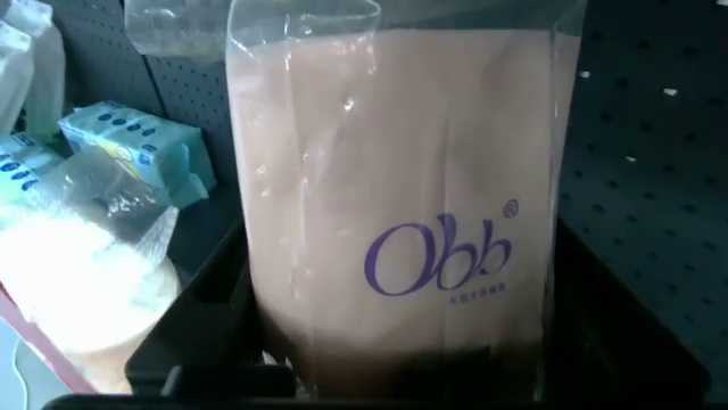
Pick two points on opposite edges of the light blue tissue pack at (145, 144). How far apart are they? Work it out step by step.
True size ≈ 23.8 cm
Edges: (80, 108), (215, 184)
Size in pixels = √((215 - 80)² + (184 - 108)²) = 155 px
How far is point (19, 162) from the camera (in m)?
0.485
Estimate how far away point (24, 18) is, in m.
0.625
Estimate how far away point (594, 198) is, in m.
0.310
